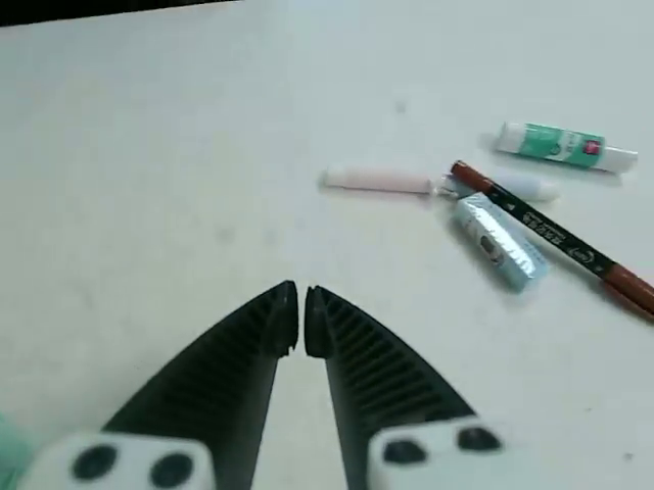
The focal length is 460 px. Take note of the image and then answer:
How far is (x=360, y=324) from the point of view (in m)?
0.122

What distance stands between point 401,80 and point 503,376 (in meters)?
0.270

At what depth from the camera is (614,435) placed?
0.217 m

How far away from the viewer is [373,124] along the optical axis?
0.360 metres

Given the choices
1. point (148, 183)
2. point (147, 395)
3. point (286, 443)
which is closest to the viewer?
point (147, 395)

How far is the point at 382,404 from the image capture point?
94 mm

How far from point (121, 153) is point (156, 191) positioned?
49 millimetres

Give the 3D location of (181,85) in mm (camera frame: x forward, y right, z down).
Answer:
(382, -130, -132)

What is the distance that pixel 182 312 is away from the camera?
0.248 metres

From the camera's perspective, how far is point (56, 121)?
0.344 metres

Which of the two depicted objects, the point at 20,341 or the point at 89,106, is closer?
the point at 20,341

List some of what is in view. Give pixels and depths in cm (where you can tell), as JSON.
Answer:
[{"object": "small pale-blue wrapped block", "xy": [496, 243]}, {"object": "pink pen", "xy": [378, 182], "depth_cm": 31.6}, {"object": "brown pen", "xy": [557, 241]}, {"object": "green-and-white glue stick", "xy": [567, 147], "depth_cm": 33.0}]

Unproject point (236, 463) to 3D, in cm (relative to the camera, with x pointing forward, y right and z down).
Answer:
(8.7, -1.9, 4.1)

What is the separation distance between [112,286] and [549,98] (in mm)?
365

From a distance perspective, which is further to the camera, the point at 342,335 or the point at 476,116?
the point at 476,116

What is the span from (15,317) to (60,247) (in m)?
0.048

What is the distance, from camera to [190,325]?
244mm

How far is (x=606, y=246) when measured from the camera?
293 mm
